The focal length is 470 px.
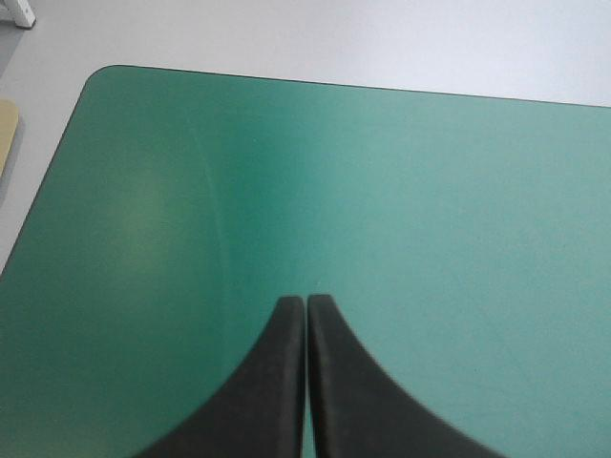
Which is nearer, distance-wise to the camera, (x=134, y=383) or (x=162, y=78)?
(x=134, y=383)

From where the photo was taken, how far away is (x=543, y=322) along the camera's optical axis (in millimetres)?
361

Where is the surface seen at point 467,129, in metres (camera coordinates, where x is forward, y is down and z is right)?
(0.454, -0.073, 0.158)

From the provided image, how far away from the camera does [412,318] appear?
356 mm

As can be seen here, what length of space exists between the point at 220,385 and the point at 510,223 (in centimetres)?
26.8

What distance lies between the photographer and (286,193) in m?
0.40

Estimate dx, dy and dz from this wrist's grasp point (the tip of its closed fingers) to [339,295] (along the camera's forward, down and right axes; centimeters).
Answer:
(23.8, 3.7, 2.7)

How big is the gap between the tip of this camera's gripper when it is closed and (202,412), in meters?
0.05

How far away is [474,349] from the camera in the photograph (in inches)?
13.68

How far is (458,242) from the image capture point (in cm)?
39.1

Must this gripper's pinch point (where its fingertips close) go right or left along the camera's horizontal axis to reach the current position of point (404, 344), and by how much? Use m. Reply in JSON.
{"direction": "right", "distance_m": 0.073}

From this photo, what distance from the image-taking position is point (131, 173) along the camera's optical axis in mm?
398

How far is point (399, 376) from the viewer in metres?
0.33

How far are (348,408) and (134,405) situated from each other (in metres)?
0.28

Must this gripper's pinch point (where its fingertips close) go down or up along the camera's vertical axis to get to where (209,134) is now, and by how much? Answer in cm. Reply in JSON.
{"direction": "up", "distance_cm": 9.6}

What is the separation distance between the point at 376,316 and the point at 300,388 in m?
0.27

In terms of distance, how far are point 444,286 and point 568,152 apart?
7.66 inches

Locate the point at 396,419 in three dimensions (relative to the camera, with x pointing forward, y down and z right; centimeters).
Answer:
(6.7, 3.0, 1.3)

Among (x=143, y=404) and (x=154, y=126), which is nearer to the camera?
(x=143, y=404)

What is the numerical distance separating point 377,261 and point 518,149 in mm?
187

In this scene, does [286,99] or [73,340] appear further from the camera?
[286,99]

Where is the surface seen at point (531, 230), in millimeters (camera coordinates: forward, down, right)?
(401, 21, 193)

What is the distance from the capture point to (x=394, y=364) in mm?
339

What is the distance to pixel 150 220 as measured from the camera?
1.233ft

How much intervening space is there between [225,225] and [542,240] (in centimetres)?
26.2
